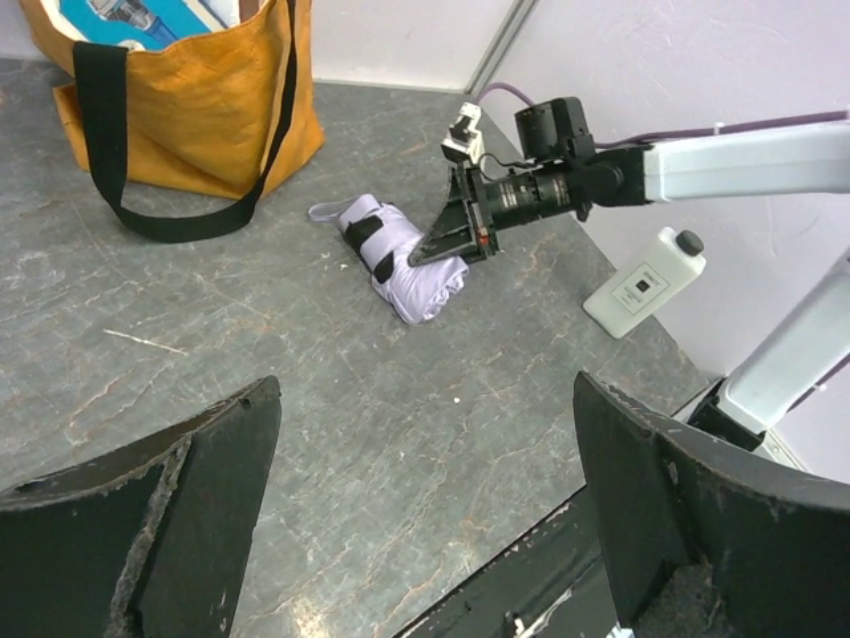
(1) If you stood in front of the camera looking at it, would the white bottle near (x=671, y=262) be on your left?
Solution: yes
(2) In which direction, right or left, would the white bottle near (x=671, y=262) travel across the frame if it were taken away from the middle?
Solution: right
